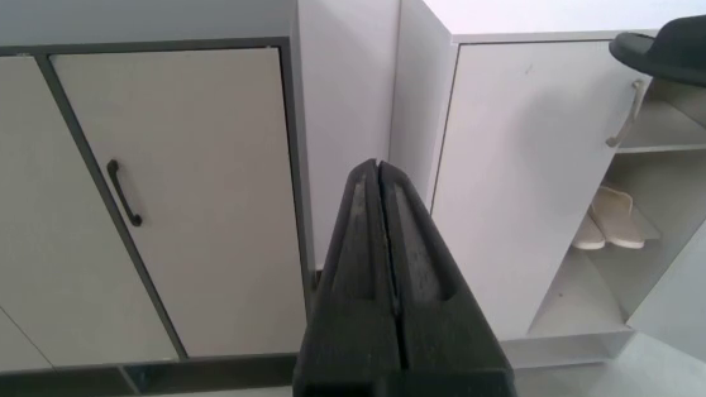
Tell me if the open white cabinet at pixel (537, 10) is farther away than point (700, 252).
nope

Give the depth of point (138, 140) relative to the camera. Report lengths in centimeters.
46.8

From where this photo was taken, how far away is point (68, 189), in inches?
19.9

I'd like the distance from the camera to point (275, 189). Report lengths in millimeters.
521

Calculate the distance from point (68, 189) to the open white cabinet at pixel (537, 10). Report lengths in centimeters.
60.3

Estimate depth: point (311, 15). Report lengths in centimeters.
65.6

